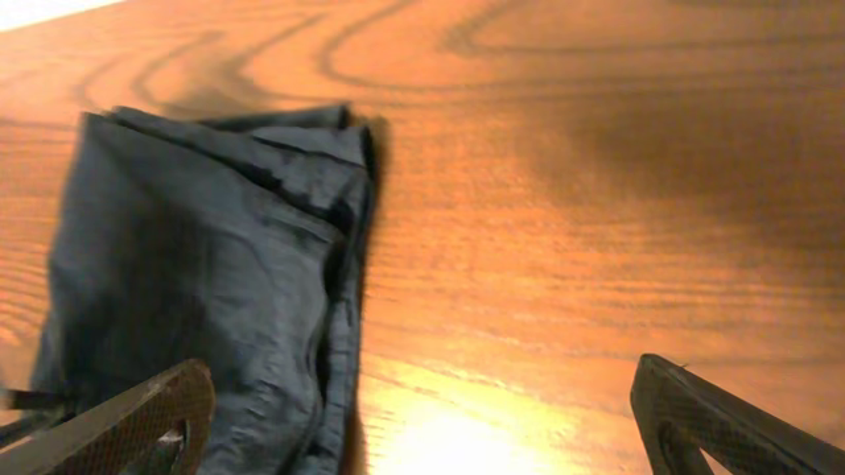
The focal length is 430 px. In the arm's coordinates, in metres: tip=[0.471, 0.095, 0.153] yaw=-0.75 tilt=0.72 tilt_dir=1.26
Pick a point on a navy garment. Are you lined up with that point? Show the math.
Navy garment: at (206, 256)
Going straight down, the gripper lands at: (519, 353)
Gap right in the picture ~ -0.228 m
Gap up in the picture ~ 0.066 m
Picture right, in the arm's axes = (cos(yaw), sin(yaw)) = (cos(-0.75), sin(-0.75)) = (0.732, -0.682)
Picture up, in the arm's axes = (-sin(yaw), cos(yaw)) = (0.682, 0.732)
Move = gap right * picture right + gap up * picture up = -0.228 * (0.732, -0.682) + 0.066 * (0.682, 0.732) = (-0.122, 0.204) m
Goal = tip + move = (0.471, 0.095) + (-0.122, 0.204) = (0.349, 0.299) m
Distance to move = sqrt((-0.122)**2 + 0.204**2) = 0.238 m
Lined up (within 0.02 m)? 0.238 >= 0.02, so no
